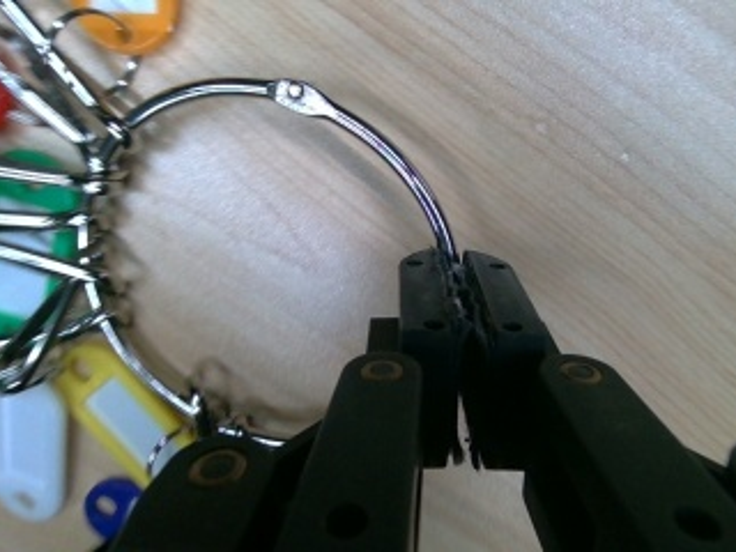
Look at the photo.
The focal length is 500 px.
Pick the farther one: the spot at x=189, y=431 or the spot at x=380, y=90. The spot at x=189, y=431.
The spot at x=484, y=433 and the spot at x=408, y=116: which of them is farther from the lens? The spot at x=408, y=116.
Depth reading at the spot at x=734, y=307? 11.5 cm.
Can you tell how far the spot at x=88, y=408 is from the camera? 13.7 cm.
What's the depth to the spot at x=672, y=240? 11.2 cm.
